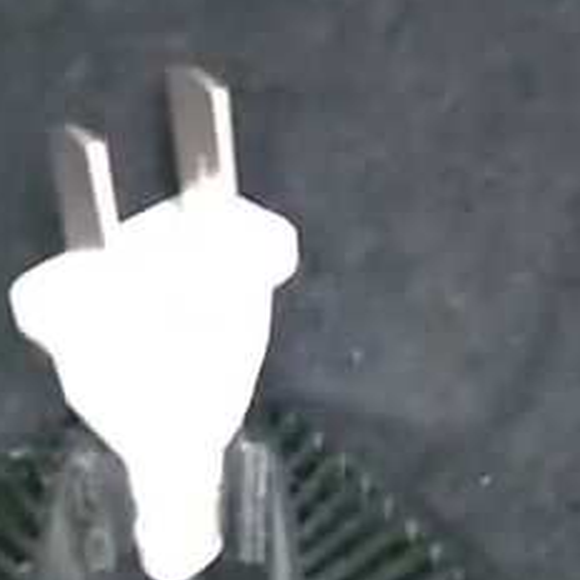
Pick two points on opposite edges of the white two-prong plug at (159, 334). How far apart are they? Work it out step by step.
Actual size: about 2.5 cm
Opposite edges: (62, 385), (299, 261)
Size in the image = sqrt((299 - 62)^2 + (385 - 261)^2) = 267 px
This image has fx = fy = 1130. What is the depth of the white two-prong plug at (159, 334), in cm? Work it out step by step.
Distance from the camera = focal length * actual size / size in the image = 1130 * 2.5 / 267 = 10.6 cm
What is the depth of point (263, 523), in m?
0.113
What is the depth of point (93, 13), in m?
0.098
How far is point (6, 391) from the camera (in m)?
0.116
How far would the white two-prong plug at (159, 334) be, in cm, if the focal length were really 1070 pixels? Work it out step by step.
Distance from the camera = focal length * actual size / size in the image = 1070 * 2.5 / 267 = 10.0 cm
